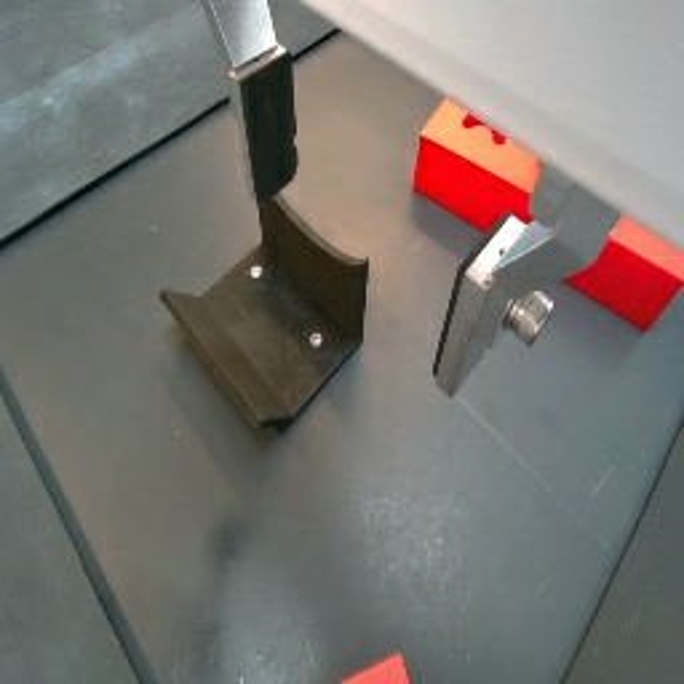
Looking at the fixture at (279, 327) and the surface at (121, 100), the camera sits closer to the fixture at (279, 327).
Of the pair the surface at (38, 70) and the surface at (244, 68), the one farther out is the surface at (38, 70).
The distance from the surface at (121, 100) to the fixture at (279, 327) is 266 millimetres.
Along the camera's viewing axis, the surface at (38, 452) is 303 millimetres out.
